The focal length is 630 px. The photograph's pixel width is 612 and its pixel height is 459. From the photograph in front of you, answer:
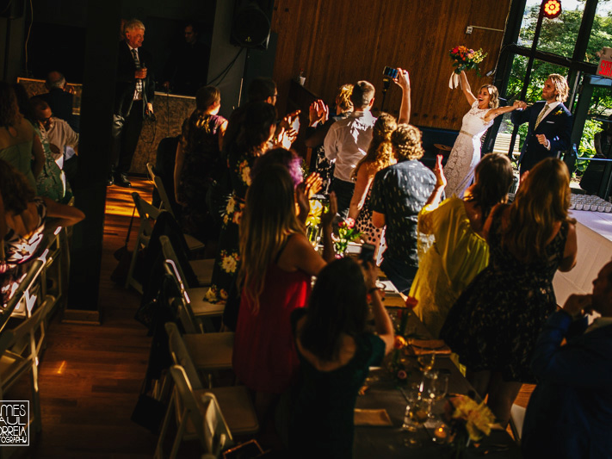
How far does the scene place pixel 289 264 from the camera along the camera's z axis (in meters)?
2.65

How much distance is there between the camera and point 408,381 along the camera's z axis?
2.69 metres

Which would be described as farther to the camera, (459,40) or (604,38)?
(459,40)

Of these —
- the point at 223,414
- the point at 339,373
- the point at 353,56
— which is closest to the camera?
the point at 339,373

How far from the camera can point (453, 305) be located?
3.39 m

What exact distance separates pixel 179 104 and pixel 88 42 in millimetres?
4098

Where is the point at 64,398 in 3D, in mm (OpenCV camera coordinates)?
(-1329, 931, 3506)

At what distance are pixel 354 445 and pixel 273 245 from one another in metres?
0.84

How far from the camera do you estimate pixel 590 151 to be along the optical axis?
24.0 ft

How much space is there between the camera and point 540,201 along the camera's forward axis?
2.93 meters

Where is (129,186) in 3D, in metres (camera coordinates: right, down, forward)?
(-2.05, -0.50, 7.37)

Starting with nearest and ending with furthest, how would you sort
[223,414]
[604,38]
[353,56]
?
[223,414]
[604,38]
[353,56]

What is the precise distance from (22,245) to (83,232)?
49cm

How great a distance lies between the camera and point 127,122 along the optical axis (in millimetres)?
7236

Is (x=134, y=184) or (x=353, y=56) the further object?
(x=353, y=56)

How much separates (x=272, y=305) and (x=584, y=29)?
6.55 metres

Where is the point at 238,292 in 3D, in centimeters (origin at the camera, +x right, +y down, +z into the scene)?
(-34, 32, 318)

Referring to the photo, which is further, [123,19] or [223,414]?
[123,19]

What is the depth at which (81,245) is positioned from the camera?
407cm

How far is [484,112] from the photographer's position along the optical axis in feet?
23.8

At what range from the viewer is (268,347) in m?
2.77

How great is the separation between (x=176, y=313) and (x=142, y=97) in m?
4.80

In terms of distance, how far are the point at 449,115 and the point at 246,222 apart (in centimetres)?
802
